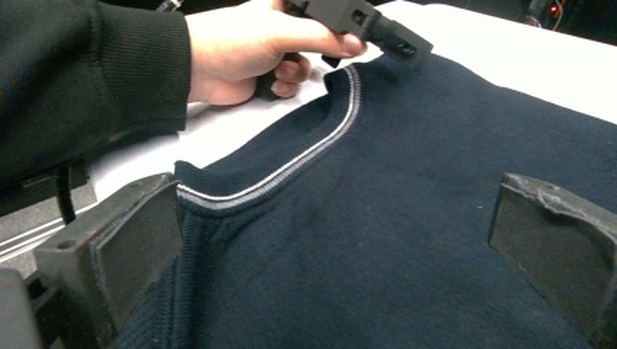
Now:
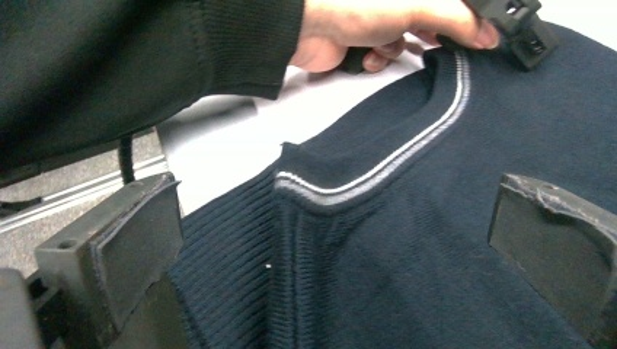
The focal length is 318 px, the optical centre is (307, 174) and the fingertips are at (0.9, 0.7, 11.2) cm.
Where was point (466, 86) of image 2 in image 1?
[356, 107]
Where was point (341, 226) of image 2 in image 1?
[230, 225]
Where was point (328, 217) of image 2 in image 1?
[217, 218]
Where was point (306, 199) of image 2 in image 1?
[193, 203]
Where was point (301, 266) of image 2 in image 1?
[184, 259]
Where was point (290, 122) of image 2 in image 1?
[202, 146]
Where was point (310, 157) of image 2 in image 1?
[202, 172]
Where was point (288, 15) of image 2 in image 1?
[178, 64]
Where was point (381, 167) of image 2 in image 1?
[272, 178]
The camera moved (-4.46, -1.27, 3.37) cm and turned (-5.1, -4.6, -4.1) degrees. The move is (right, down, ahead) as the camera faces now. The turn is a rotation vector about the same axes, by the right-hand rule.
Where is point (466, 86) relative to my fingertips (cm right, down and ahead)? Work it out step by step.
Match in image 1: (356, 107)
Lens distortion: small
With the camera's turn undone = (356, 107) rotated by (5.1, 4.6, 4.1) degrees = (390, 80)
Parallax in x = 390 - 466 = -76 px
Pixels from centre = 390 - 307 = 83 px
Depth = (focal length · move right - pixels from centre · move ahead) / parallax = (318 · (-4.46) - 83 · 3.37) / (-76) = (-1418.28 - 279.71) / (-76) = -1697.99 / (-76) = 22.3 cm
Right of the camera = (x - centre x) · depth / focal length = (466 - 307) · 22.3 / 318 = 11.2 cm
Down from the camera = (y - centre y) · depth / focal length = (86 - 174) · 22.3 / 318 = -6.2 cm
From the fingertips = (right, down, depth) - fingertips = (11.2, -6.2, 22.3) - (0.9, 0.7, 11.2) = (10.3, -6.9, 11.1) cm
Is that point where the fingertips would close? no
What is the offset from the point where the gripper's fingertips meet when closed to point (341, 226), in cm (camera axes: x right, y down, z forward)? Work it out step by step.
Match in image 1: (230, 225)
Lens distortion: small
With the camera's turn undone = (230, 225) rotated by (5.1, 4.6, 4.1) degrees = (255, 191)
Parallax in x = 255 - 341 = -86 px
Pixels from centre = 255 - 307 = -52 px
Depth = (focal length · move right - pixels from centre · move ahead) / parallax = (318 · (-4.46) - (-52) · 3.37) / (-86) = (-1418.28 - (-175.24)) / (-86) = -1243.04 / (-86) = 14.5 cm
Right of the camera = (x - centre x) · depth / focal length = (341 - 307) · 14.5 / 318 = 1.6 cm
Down from the camera = (y - centre y) · depth / focal length = (226 - 174) · 14.5 / 318 = 2.4 cm
From the fingertips = (right, down, depth) - fingertips = (1.6, 2.4, 14.5) - (0.9, 0.7, 11.2) = (0.7, 1.7, 3.3) cm
Is that point where the fingertips would close? no
